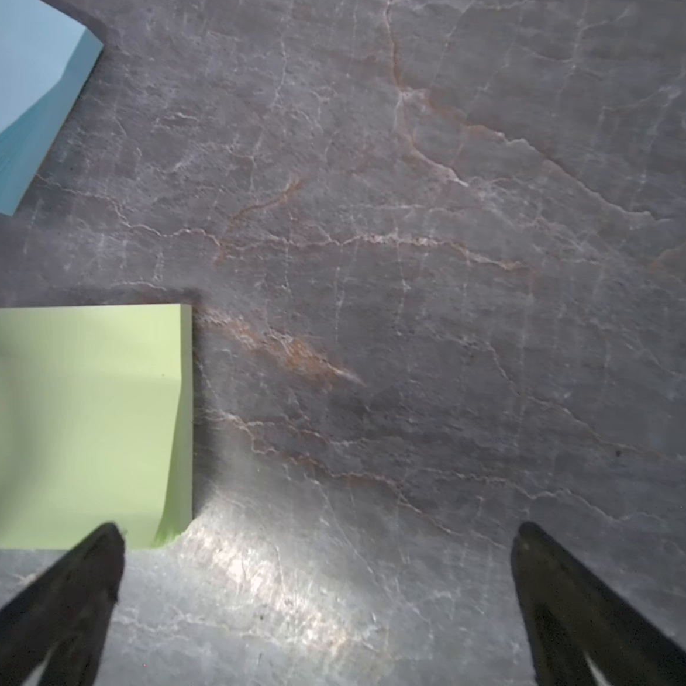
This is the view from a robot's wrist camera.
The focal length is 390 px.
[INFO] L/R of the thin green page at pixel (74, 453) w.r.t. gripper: Left
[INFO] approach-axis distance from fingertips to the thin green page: 4.2 centimeters
